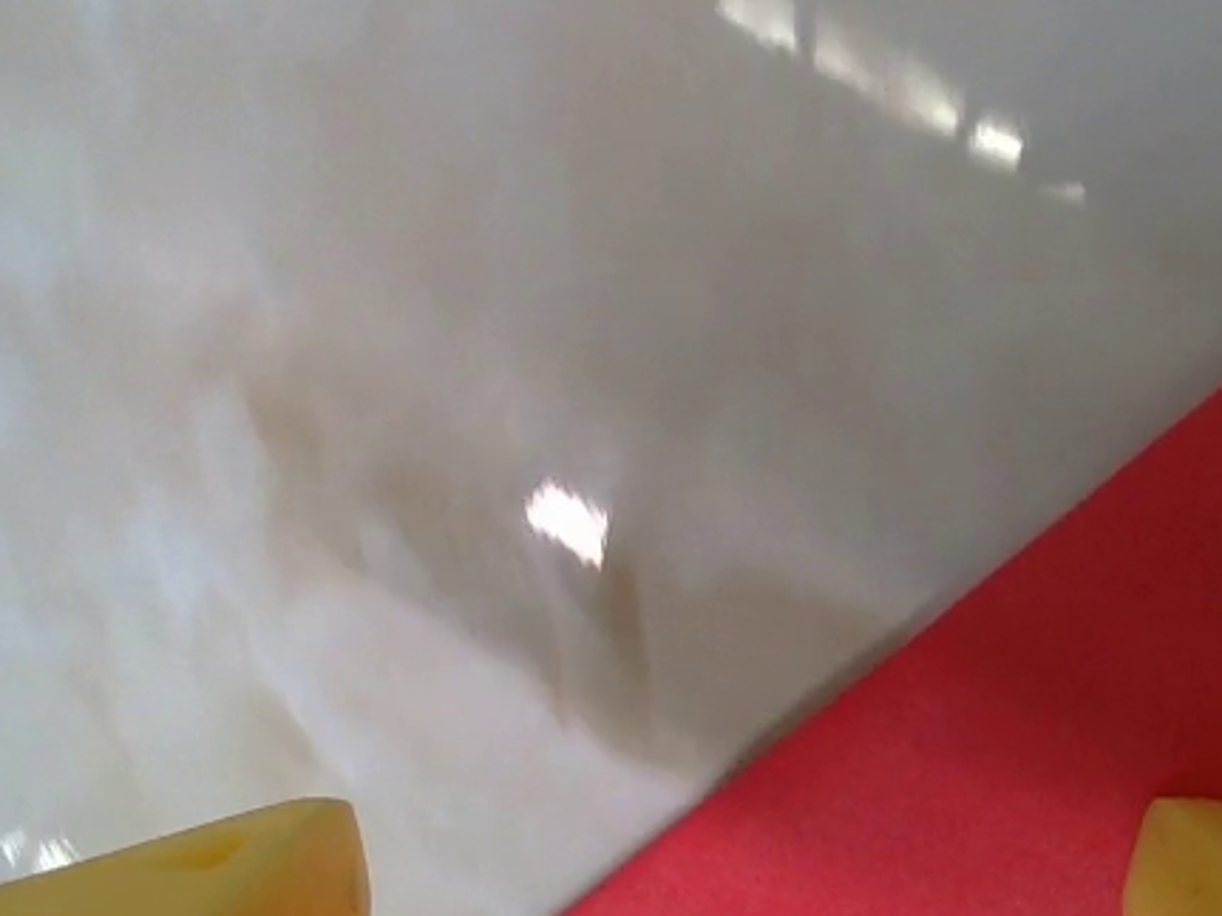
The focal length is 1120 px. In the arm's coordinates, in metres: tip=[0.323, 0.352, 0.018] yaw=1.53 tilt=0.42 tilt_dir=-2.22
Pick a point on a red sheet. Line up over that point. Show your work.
Red sheet: pixel (1203, 676)
Where the gripper would land: (793, 794)
Error right in the image ~ 0.034 m
Error up in the image ~ 0.016 m
Image right, in the arm's axes = (cos(yaw), sin(yaw)) = (cos(1.53), sin(1.53)) = (0.041, 0.999)
Image up, in the arm's axes = (-sin(yaw), cos(yaw)) = (-0.999, 0.041)
Move = error right * image right + error up * image up = 0.034 * (0.041, 0.999) + 0.016 * (-0.999, 0.041) = (-0.015, 0.035) m
New position = tip + move = (0.323, 0.352) + (-0.015, 0.035) = (0.308, 0.387) m
Distance to move = sqrt((-0.015)**2 + 0.035**2) = 0.038 m
Already lined up (within 0.02 m)? 0.038 >= 0.02, so no
